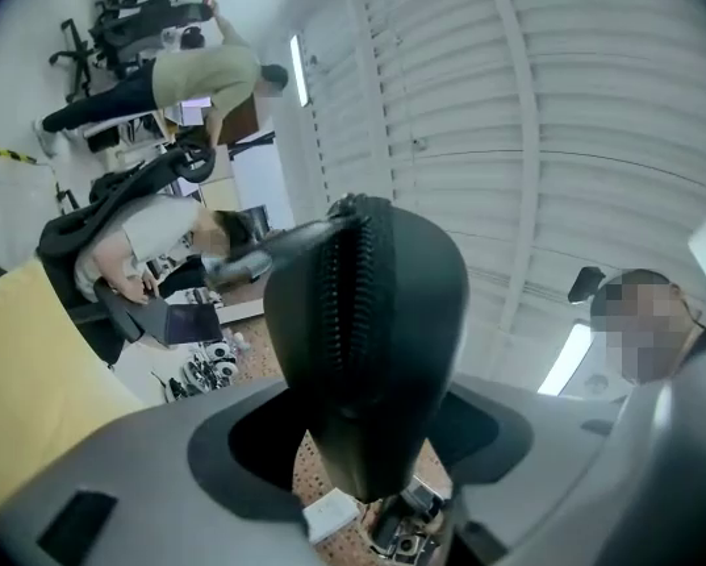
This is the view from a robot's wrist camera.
Question: What's the camera's distance to the surface at (522,221)? Answer in a sentence.
Answer: The surface at (522,221) appears at a camera distance of 121 cm.

Question: I'd like the distance from the camera to the surface at (529,256). Answer in a sentence.
Answer: Looking through the camera, the surface at (529,256) is about 126 cm away.

Question: Which has more distance from the camera: the surface at (446,157) or the surface at (238,112)? Answer in a sentence.
Answer: Of the two, the surface at (238,112) and the surface at (446,157), the farther is the surface at (238,112).

Question: Depth estimate for the surface at (212,356), please. Answer in a sentence.
Answer: In camera coordinates, the surface at (212,356) has a depth of 296 cm.

